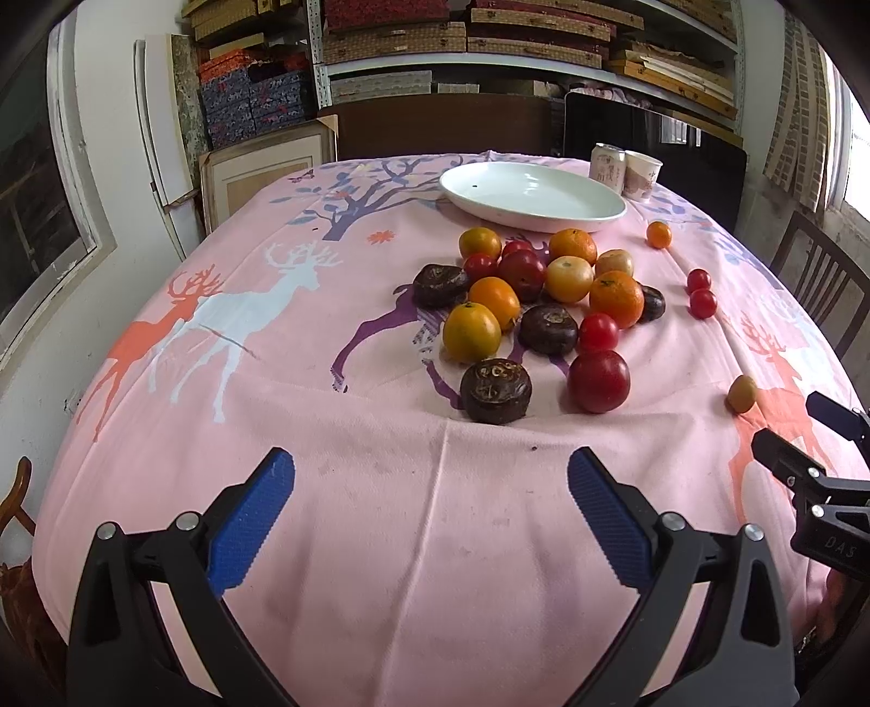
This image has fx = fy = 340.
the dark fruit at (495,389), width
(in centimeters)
4.0cm

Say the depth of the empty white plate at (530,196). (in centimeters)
44.0cm

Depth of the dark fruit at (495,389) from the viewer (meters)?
0.177m

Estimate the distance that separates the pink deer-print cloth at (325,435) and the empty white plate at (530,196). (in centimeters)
43.7cm

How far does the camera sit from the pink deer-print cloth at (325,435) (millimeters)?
181mm

